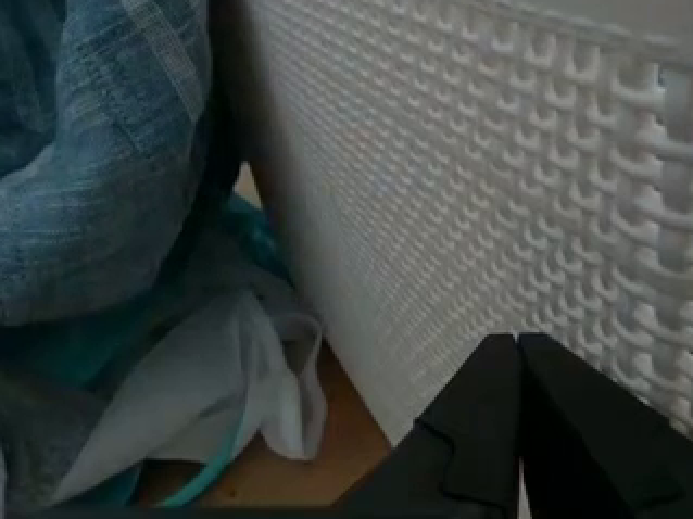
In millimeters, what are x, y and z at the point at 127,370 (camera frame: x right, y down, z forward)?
(-87, 45, 300)

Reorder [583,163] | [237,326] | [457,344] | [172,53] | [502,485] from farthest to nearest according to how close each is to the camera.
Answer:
[237,326] → [172,53] → [457,344] → [583,163] → [502,485]

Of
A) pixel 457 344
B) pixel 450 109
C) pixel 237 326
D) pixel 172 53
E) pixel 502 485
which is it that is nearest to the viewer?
pixel 502 485

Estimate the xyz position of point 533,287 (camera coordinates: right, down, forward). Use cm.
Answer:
(3.0, 0.5, 11.0)

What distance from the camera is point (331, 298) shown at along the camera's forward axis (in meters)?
0.28

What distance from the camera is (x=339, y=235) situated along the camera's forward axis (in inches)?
8.69

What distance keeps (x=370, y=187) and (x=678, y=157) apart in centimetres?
10.5

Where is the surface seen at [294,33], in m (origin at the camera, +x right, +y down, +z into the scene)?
(-0.013, -0.058, 0.184)

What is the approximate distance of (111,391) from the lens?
0.952ft

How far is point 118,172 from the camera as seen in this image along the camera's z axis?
0.23 m

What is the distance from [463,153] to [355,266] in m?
0.10

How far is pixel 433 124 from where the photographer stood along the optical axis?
0.12 meters

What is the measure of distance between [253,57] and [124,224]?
70 millimetres

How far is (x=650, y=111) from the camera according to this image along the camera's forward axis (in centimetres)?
7.3

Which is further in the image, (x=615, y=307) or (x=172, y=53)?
(x=172, y=53)

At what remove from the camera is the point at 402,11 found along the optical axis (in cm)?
12.0

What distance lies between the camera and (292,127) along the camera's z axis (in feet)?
0.72

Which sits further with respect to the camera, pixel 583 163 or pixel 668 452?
pixel 583 163

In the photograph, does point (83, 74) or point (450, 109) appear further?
point (83, 74)

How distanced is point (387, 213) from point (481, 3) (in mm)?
76

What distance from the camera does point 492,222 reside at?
11.6cm

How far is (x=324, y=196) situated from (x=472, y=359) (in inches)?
5.17

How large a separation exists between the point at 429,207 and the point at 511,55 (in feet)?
0.17
